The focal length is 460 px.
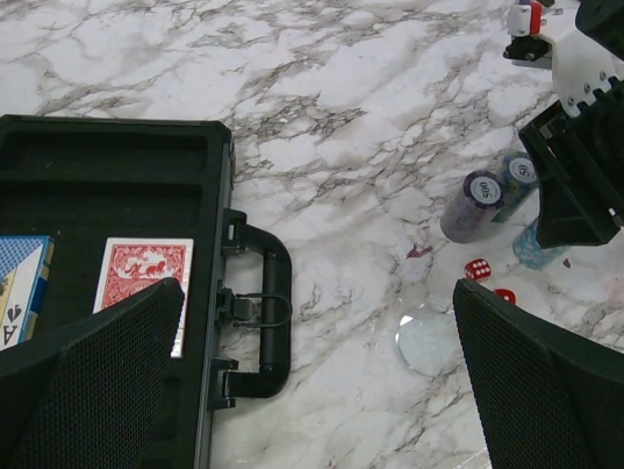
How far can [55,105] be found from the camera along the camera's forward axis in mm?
483

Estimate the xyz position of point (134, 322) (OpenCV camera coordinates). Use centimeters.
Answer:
(-4.5, 2.3, 11.9)

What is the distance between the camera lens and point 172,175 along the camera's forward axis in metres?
0.391

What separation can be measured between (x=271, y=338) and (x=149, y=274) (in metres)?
0.106

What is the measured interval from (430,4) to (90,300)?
0.524 m

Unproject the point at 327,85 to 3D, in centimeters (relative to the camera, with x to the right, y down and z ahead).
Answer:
(1.7, -16.7, 51.0)

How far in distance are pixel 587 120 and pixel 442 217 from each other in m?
0.166

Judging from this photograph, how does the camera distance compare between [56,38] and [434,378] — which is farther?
[56,38]

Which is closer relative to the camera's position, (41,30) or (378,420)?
(378,420)

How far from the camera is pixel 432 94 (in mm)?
510

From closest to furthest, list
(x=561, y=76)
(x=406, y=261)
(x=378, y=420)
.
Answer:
1. (x=561, y=76)
2. (x=378, y=420)
3. (x=406, y=261)

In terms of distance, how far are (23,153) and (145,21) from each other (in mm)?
224

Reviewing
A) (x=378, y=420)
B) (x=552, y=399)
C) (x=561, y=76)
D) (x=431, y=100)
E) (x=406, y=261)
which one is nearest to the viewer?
(x=552, y=399)

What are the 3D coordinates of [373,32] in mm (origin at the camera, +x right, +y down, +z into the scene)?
(75, -247, 549)

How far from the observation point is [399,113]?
0.497m

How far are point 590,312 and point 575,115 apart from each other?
208 millimetres

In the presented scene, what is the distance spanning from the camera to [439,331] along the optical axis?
39.2cm

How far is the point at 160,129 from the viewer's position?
41.2cm

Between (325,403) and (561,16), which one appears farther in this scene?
(325,403)

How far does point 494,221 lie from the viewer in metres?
0.442

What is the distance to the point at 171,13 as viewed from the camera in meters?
0.548

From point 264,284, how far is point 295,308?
37 millimetres

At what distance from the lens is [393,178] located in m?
0.460
